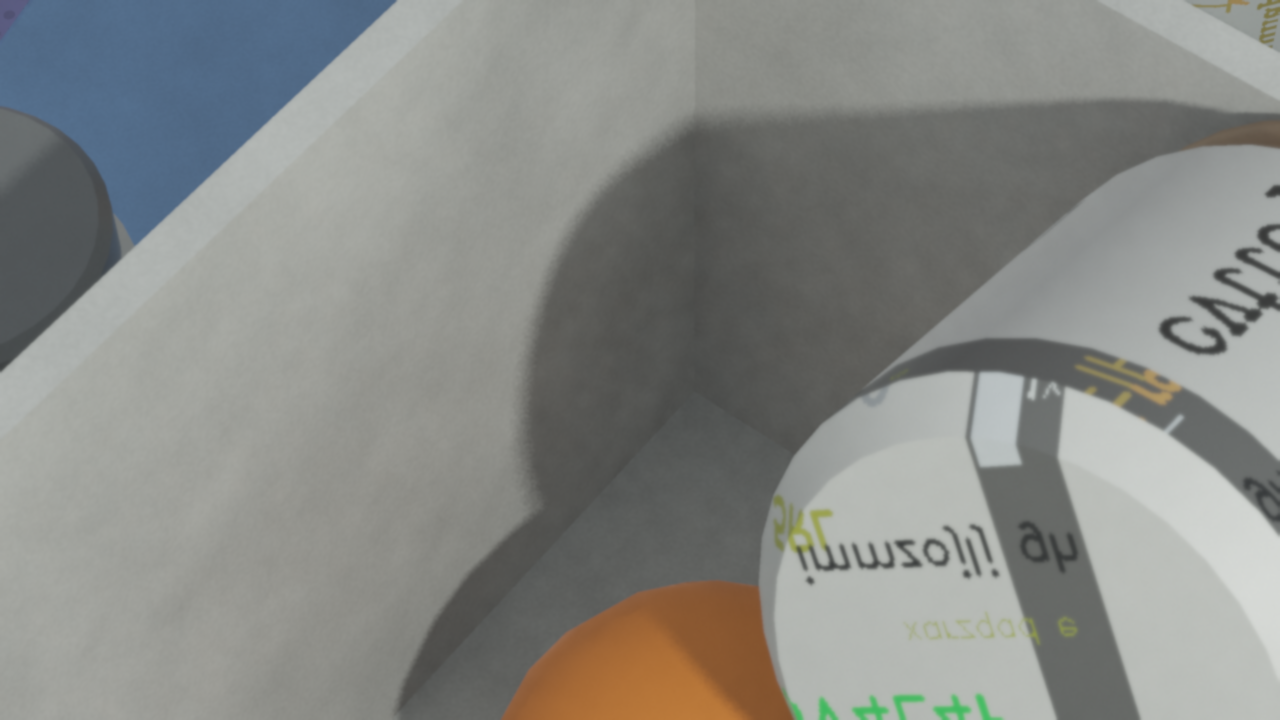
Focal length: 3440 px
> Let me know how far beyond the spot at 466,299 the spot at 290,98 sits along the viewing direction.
Just about 0.156 m.
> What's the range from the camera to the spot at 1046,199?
About 0.547 m.
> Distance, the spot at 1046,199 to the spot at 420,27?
They're about 0.109 m apart.
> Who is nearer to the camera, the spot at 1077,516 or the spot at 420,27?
The nearer one is the spot at 1077,516.
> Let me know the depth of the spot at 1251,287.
Maybe 0.439 m.
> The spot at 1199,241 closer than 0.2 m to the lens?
nope
